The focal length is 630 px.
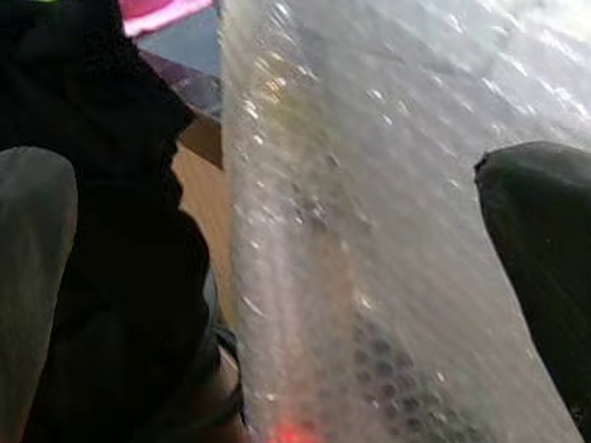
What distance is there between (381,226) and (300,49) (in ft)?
0.22

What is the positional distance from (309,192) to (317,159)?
0.02m

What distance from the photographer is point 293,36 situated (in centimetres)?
21.7

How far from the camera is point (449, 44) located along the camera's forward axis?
0.510 ft

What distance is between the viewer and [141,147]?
29.7cm

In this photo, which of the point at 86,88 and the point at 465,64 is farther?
the point at 86,88

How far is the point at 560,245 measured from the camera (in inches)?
3.29

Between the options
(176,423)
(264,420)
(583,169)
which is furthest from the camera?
(176,423)

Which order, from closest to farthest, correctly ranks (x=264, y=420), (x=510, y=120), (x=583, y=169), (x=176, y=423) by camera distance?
(x=583, y=169), (x=510, y=120), (x=264, y=420), (x=176, y=423)

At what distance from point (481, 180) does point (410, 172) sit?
3.17 inches

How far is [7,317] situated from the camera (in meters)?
0.07

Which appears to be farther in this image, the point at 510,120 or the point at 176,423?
the point at 176,423

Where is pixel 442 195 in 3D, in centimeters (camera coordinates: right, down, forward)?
(3.9, -0.7, 17.4)

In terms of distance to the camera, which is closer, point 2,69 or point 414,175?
point 414,175

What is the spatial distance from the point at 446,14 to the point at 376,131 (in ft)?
0.15

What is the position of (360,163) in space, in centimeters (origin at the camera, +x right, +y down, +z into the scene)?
(2.1, -1.9, 20.3)

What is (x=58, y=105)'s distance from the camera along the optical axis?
273 mm

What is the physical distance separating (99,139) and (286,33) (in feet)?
0.37

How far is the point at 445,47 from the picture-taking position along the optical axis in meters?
0.16

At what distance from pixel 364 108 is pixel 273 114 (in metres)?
0.05

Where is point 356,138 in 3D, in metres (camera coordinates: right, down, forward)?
(0.019, -0.026, 0.200)

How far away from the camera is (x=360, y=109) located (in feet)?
0.64

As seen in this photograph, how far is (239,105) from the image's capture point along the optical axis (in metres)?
0.25
